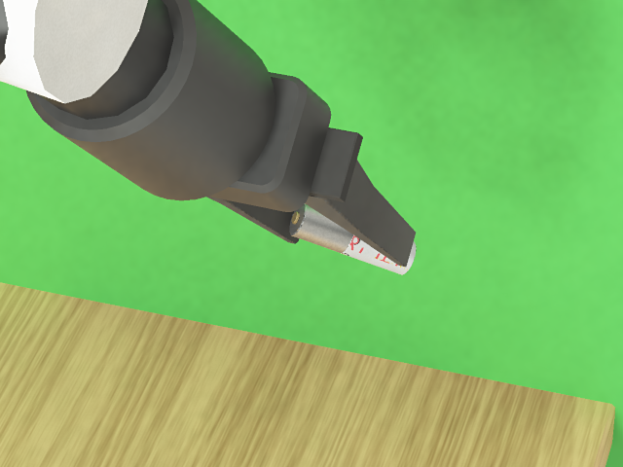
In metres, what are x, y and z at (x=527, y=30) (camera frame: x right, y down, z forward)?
(0.099, -0.093, 1.105)

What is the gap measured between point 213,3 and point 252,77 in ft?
1.207

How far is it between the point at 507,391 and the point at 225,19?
0.251 m

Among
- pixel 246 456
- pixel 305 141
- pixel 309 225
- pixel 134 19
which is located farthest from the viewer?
pixel 246 456

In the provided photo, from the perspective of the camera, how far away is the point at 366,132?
1.172m

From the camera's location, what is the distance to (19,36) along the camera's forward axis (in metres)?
0.656

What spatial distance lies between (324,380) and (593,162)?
0.202 meters

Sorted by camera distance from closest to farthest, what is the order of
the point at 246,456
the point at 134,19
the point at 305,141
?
1. the point at 134,19
2. the point at 305,141
3. the point at 246,456

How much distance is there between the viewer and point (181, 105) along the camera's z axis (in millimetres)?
746

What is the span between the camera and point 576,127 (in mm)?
1132

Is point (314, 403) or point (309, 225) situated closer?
point (309, 225)

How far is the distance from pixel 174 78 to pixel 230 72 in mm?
33

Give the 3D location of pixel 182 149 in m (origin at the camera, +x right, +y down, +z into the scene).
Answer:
(-0.041, -0.027, 0.766)

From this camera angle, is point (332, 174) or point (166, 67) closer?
point (166, 67)

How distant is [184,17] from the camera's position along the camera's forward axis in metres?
0.745

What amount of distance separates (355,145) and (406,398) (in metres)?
0.437

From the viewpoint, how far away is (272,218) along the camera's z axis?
93.9 cm

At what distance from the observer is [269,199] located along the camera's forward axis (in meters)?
0.811

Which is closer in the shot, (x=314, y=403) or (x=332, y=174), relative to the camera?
(x=332, y=174)

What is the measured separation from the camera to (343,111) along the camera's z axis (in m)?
1.168

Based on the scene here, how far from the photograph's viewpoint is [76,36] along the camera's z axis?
674mm

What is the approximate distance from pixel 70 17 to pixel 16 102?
56.7 cm

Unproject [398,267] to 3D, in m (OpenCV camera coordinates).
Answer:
(0.035, 0.013, 0.960)
